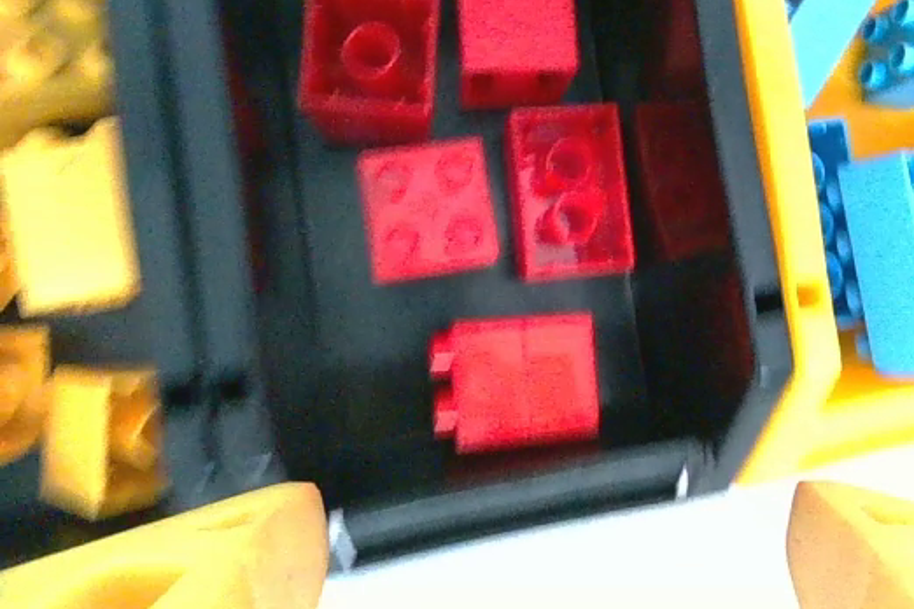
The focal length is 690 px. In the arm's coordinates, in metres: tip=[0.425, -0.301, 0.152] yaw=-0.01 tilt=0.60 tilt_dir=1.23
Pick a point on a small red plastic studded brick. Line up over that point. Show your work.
Small red plastic studded brick: at (519, 373)
Where the gripper would land: (479, 434)
Offset right in the image ≈ 0.010 m
Offset up in the image ≈ 0.015 m
Image right, in the arm's axes = (cos(yaw), sin(yaw)) = (cos(-0.01), sin(-0.01)) = (1.000, -0.010)
Image up, in the arm's axes = (-sin(yaw), cos(yaw)) = (0.010, 1.000)
Move = offset right × image right + offset up × image up = 0.010 × (1.000, -0.010) + 0.015 × (0.010, 1.000) = (0.010, 0.015) m
New position = tip + move = (0.425, -0.301) + (0.010, 0.015) = (0.435, -0.286) m
Length of the move = √(0.010² + 0.015²) = 0.018 m
Lined up before moving (within 0.02 m)? 0.018 < 0.02, so yes
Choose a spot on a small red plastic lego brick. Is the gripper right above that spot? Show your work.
Small red plastic lego brick: at (368, 65)
Where the gripper would land: (479, 434)
Offset right in the image ≈ -0.030 m
Offset up in the image ≈ 0.096 m
Image right, in the arm's axes = (cos(yaw), sin(yaw)) = (cos(-0.01), sin(-0.01)) = (1.000, -0.010)
Image up, in the arm's axes = (-sin(yaw), cos(yaw)) = (0.010, 1.000)
Move = offset right × image right + offset up × image up = -0.030 × (1.000, -0.010) + 0.096 × (0.010, 1.000) = (-0.029, 0.096) m
New position = tip + move = (0.425, -0.301) + (-0.029, 0.096) = (0.396, -0.205) m
Length of the move = √((-0.029)² + 0.096²) = 0.100 m
Lined up (within 0.02 m)? 0.100 ≥ 0.02, so no
